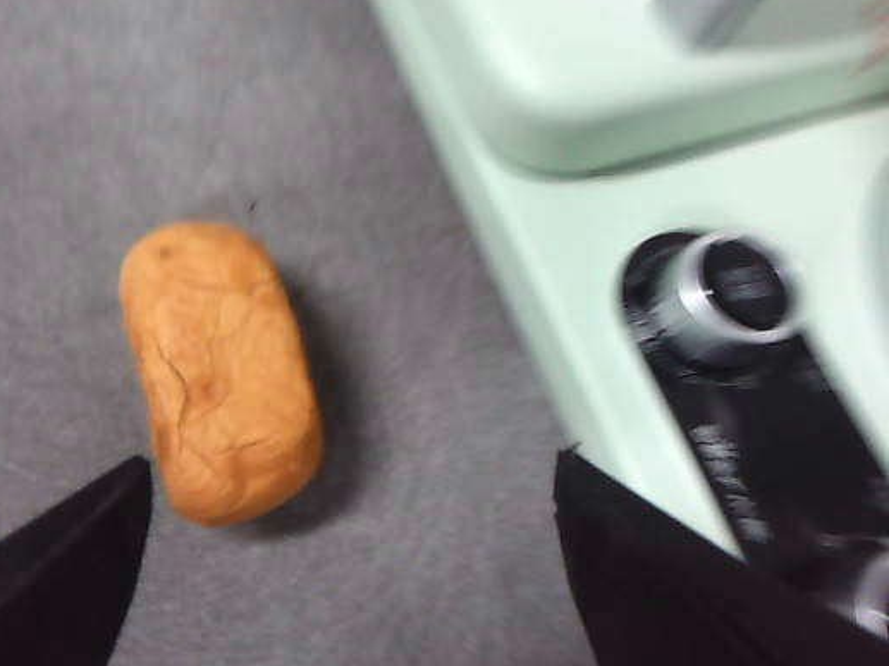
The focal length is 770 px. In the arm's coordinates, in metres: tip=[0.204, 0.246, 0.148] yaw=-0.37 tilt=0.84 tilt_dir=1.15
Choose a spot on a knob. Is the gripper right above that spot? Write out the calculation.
Knob: at (723, 303)
Spot straight below the gripper: (326, 578)
Error right in the picture ≈ 0.097 m
Error up in the picture ≈ 0.058 m
Picture right, in the arm's axes = (cos(yaw), sin(yaw)) = (cos(-0.37), sin(-0.37)) = (0.932, -0.362)
Picture up, in the arm's axes = (-sin(yaw), cos(yaw)) = (0.362, 0.932)
Move = error right × picture right + error up × picture up = 0.097 × (0.932, -0.362) + 0.058 × (0.362, 0.932) = (0.111, 0.019) m
Target = tip + move = (0.204, 0.246) + (0.111, 0.019) = (0.315, 0.265) m
Length of the move = √(0.111² + 0.019²) = 0.113 m
Lined up (within 0.02 m)? 0.113 ≥ 0.02, so no
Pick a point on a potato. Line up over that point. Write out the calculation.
Potato: at (210, 322)
Spot straight below the gripper: (326, 578)
Error right in the picture ≈ -0.035 m
Error up in the picture ≈ 0.060 m
Picture right, in the arm's axes = (cos(yaw), sin(yaw)) = (cos(-0.37), sin(-0.37)) = (0.932, -0.362)
Picture up, in the arm's axes = (-sin(yaw), cos(yaw)) = (0.362, 0.932)
Move = error right × picture right + error up × picture up = -0.035 × (0.932, -0.362) + 0.060 × (0.362, 0.932) = (-0.011, 0.069) m
Target = tip + move = (0.204, 0.246) + (-0.011, 0.069) = (0.193, 0.315) m
Length of the move = √((-0.011)² + 0.069²) = 0.070 m
Already lined up (within 0.02 m)? 0.070 ≥ 0.02, so no
